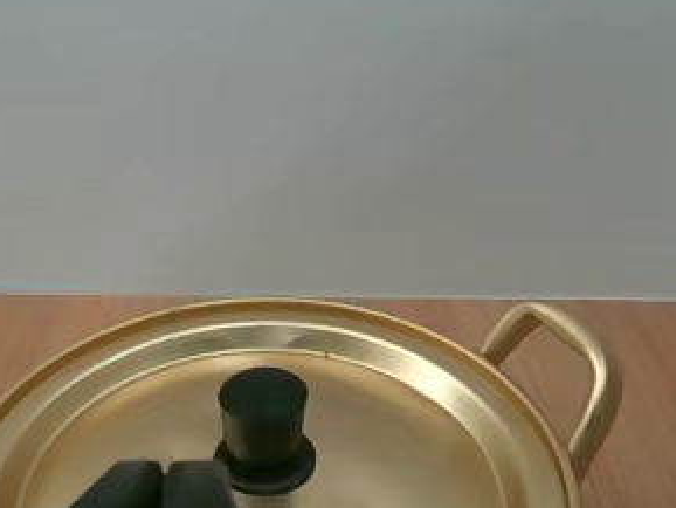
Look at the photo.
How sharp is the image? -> Slightly soft and blurry
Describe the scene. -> A shiny gold-coloured pot with a lid sits on a brown wood-look surface, with a plain grey area behind it. The lid has a black knob, and a looped handle sticks out on the right. Dark gripper fingertips show at the bottom edge.
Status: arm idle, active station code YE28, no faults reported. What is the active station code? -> YE28
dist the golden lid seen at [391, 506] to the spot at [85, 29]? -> About 253 mm.
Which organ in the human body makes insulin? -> The pancreas
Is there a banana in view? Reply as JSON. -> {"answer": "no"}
